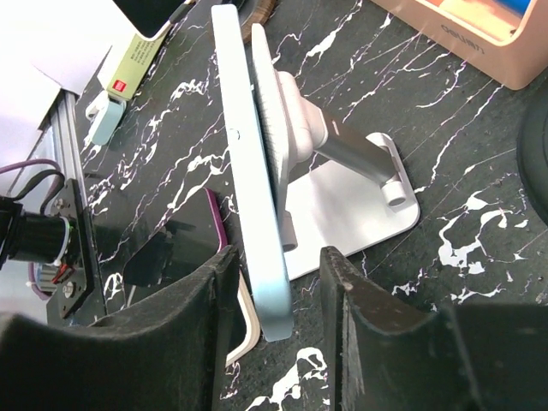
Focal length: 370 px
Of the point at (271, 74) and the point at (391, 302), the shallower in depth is the point at (391, 302).
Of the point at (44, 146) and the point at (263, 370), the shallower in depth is the point at (263, 370).
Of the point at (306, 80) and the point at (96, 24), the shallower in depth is the point at (306, 80).
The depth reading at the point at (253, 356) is 26.1 centimetres.
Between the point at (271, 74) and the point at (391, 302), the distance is 8.9 centimetres.
